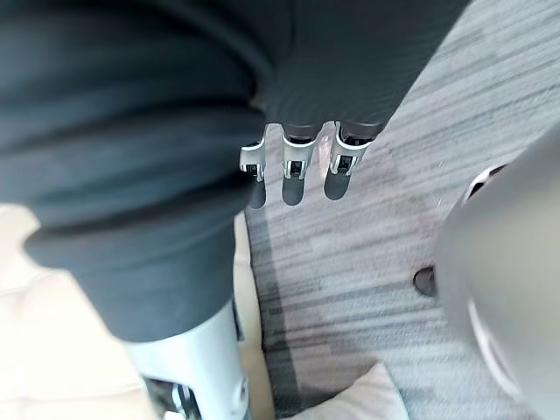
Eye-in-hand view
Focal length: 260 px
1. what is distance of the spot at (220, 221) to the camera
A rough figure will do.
Its depth is about 61 millimetres.
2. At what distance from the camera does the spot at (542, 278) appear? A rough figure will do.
The depth is 126 millimetres.
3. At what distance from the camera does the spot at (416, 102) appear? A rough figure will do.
Estimated at 563 millimetres.
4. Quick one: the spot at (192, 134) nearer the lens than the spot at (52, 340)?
yes
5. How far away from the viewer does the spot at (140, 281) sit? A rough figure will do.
Maybe 56 millimetres.
